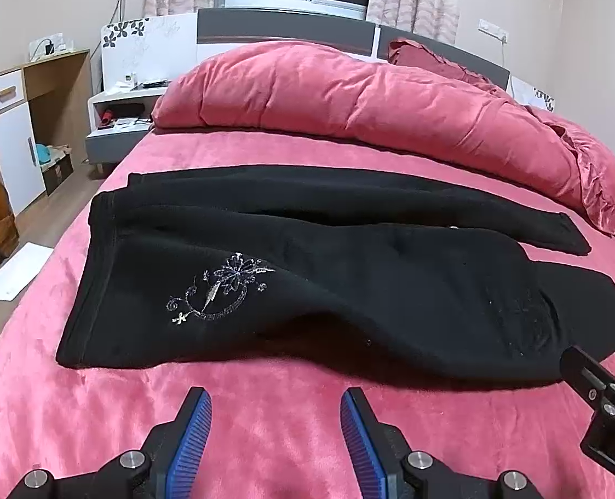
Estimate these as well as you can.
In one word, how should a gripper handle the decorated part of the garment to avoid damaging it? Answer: Gently
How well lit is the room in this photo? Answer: Brightly and fairly evenly lit
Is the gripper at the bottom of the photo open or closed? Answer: The gripper is open, with a wide gap between its two fingers.
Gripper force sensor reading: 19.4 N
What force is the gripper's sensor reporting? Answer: 19.4 N
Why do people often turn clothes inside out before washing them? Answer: It helps protect the outer surface from fading and wear.
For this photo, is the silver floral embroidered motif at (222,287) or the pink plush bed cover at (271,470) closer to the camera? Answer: The closer one is the pink plush bed cover.
